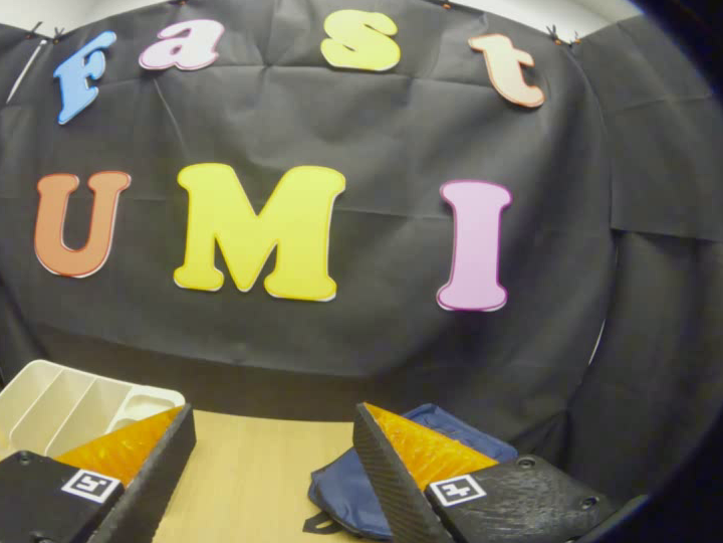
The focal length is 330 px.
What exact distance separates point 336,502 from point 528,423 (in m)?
0.621

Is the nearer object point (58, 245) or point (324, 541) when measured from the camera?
point (324, 541)

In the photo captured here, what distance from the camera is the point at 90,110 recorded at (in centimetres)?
58.1

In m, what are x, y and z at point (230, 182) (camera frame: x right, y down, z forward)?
(-0.276, -0.230, 0.666)

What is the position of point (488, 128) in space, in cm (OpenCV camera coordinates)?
(33.5, -39.0, 70.5)

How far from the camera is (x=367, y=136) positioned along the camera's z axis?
689 mm

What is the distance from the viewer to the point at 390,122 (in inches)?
27.23

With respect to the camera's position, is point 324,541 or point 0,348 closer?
point 324,541

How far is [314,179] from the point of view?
2.233 ft

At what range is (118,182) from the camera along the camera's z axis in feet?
2.049

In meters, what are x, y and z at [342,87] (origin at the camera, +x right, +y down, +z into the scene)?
(-0.010, -0.488, 0.673)

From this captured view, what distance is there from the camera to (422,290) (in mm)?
708

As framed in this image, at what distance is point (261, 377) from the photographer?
26.45 inches

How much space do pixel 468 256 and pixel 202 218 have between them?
0.595m

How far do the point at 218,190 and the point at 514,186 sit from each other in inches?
26.99

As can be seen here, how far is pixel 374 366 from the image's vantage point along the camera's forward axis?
0.702 metres

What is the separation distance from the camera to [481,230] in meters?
0.706

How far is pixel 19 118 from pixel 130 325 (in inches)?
32.44

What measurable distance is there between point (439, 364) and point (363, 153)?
550 millimetres

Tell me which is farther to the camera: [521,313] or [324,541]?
[521,313]

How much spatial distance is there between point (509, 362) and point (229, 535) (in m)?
0.728
